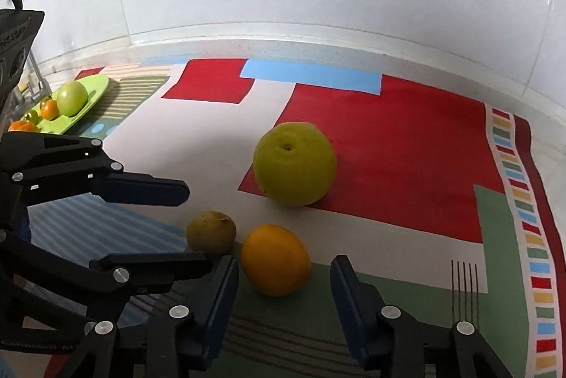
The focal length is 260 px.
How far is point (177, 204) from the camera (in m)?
0.16
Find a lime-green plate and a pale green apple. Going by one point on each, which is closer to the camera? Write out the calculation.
Lime-green plate: pixel (96, 83), depth: about 30.4 cm
Pale green apple: pixel (295, 160), depth: about 13.8 cm
Depths: 13.8 < 30.4
Answer: pale green apple
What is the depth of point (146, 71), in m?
0.32
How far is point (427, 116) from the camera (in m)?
0.23
